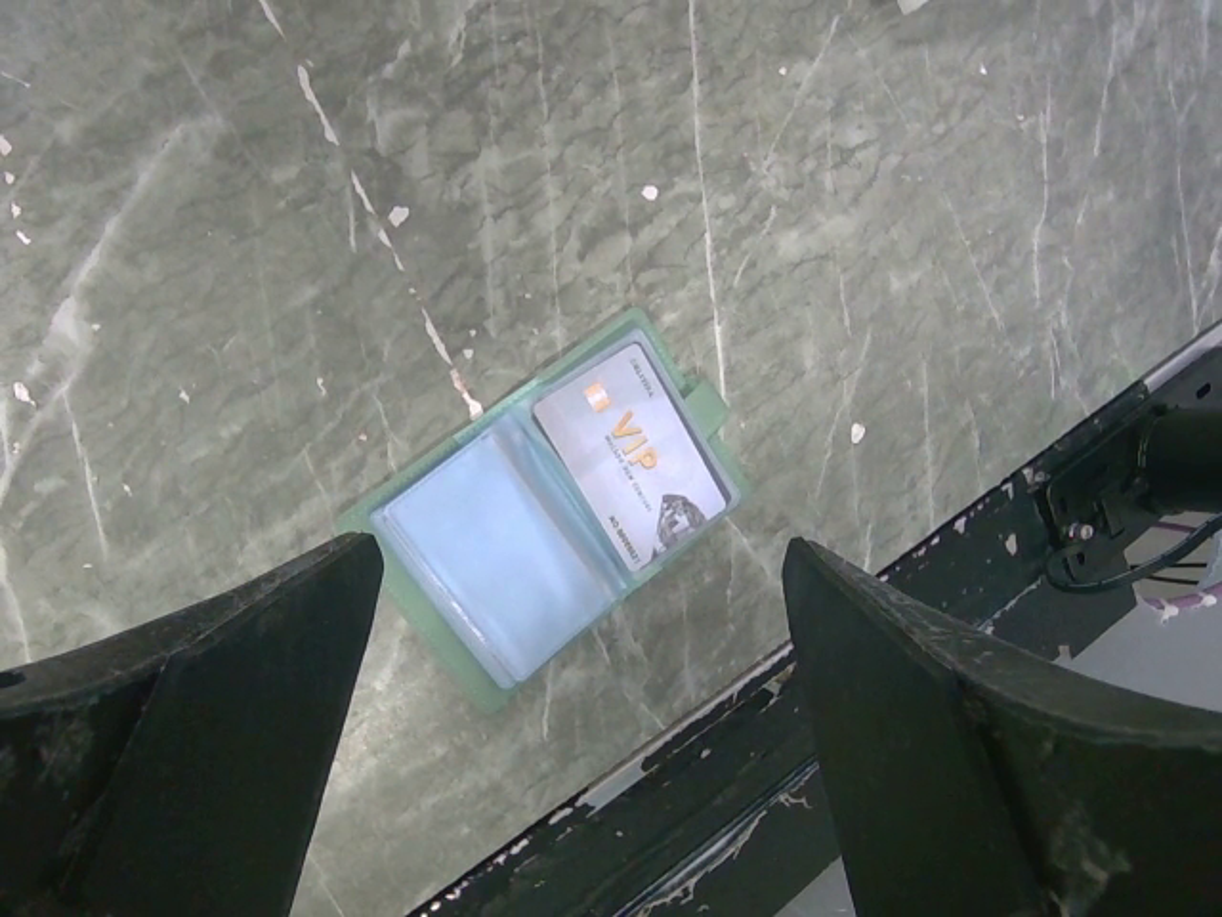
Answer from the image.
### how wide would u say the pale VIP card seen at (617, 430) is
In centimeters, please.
Something like 5.3 centimeters.

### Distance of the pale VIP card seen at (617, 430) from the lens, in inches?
Roughly 12.6 inches.

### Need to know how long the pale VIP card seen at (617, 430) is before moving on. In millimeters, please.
Around 86 millimeters long.

